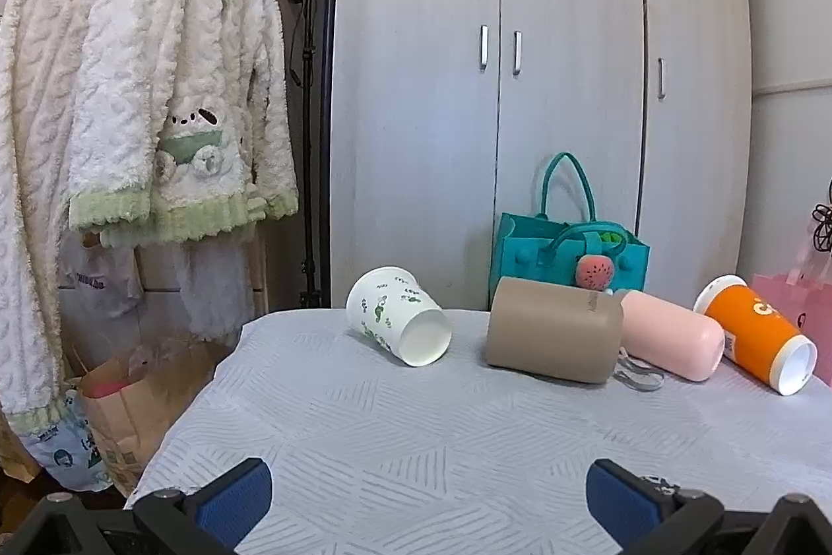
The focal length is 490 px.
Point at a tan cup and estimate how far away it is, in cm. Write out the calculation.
Position in the image: (547, 329)
Endpoints: (490, 318), (620, 343)
Size in pixels = sqrt((620 - 490)^2 + (343 - 318)^2) = 132 px
True size ≈ 10.5 cm
Depth = focal length * true size / size in pixels = 490 * 10.5 / 132 = 39.0 cm
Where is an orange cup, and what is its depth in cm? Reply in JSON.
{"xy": [764, 344], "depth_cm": 39.0}
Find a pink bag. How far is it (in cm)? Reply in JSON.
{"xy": [811, 299], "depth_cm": 78.2}
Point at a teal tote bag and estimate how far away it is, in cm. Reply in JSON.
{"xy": [533, 249], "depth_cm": 84.9}
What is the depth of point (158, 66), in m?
0.505
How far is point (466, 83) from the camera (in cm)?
90.8
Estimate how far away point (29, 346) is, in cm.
62.2
